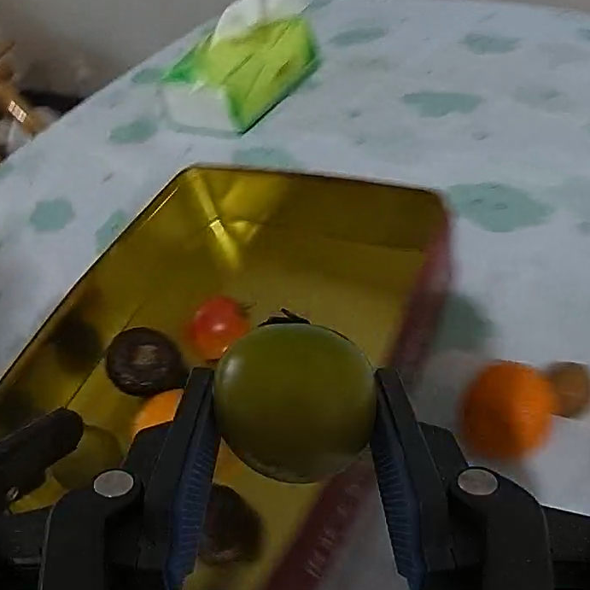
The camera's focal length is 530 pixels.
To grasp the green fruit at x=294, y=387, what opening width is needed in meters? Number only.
0.032
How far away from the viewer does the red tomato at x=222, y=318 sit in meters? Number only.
0.260
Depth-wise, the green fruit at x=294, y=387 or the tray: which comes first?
green fruit
